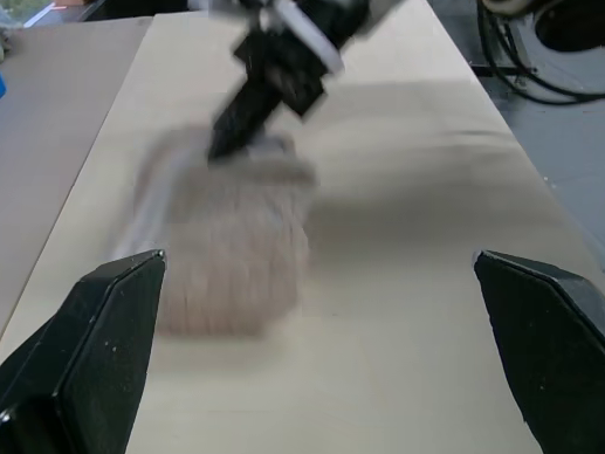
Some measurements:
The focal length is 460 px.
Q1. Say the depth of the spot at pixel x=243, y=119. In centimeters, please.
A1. 29 cm

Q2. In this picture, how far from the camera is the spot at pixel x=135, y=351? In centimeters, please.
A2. 8 cm

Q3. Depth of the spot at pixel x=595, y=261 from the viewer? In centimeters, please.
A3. 29 cm

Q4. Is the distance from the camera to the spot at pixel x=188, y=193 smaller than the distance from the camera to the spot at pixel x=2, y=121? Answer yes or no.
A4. yes

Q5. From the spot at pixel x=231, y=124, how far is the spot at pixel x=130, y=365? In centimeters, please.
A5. 23 cm

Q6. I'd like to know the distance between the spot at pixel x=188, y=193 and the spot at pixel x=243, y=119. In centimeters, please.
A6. 6 cm

